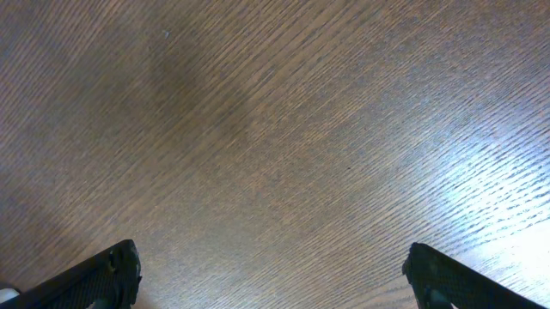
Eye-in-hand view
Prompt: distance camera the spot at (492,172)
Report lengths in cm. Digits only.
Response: 17.3

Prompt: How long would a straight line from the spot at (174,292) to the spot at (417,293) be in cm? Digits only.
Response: 19.0

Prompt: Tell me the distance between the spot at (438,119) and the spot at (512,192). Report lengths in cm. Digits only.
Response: 6.9

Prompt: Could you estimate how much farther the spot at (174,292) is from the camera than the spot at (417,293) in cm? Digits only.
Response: 12.9

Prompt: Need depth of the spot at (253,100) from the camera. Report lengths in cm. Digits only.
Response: 17.5

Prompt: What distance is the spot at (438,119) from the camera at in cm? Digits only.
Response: 16.8

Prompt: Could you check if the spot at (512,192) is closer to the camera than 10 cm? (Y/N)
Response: N

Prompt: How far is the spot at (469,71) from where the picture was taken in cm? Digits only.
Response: 16.0

